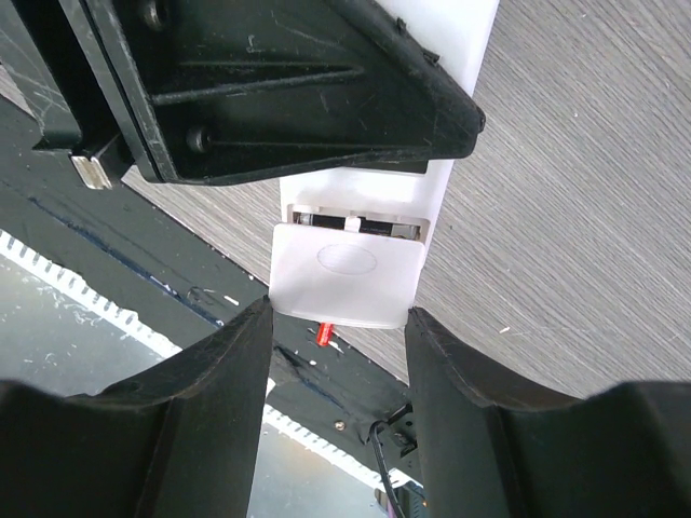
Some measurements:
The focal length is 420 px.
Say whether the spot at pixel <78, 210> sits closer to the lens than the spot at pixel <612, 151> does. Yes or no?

No.

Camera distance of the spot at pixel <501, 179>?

The depth is 10.9 inches.

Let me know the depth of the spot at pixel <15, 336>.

Maybe 15.3 inches.

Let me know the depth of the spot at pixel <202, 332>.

Maybe 14.3 inches.

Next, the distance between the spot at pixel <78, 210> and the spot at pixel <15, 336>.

It comes to 6.4 inches.

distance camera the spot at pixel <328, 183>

Roughly 4.9 inches.

